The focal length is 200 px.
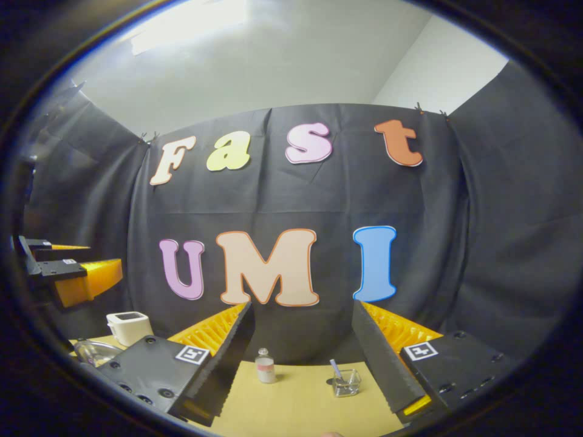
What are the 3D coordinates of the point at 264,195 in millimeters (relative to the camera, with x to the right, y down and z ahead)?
(-99, -97, 707)

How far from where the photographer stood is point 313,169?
699 millimetres

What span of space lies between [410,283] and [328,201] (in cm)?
44.1

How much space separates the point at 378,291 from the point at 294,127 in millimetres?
798

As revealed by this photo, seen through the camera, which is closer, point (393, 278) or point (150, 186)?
point (393, 278)

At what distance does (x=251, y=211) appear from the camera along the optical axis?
0.703m

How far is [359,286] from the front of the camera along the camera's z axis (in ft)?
1.945

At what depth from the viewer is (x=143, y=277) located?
0.742 m

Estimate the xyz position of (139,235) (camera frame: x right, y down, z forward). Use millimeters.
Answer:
(-773, 92, 768)

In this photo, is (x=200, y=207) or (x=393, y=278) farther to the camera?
(x=200, y=207)

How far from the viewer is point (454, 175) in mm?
573

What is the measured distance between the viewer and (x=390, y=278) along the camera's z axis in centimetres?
57.3

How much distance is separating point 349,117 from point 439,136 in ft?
1.420

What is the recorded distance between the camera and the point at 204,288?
2.289 ft

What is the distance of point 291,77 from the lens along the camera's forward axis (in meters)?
1.502

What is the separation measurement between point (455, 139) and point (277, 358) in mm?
1342

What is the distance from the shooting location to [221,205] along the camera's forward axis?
0.736 m

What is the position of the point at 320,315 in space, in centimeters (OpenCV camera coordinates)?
(9.7, 38.7, 60.1)

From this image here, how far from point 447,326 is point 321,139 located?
3.376 ft

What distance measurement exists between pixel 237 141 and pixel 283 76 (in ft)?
4.794
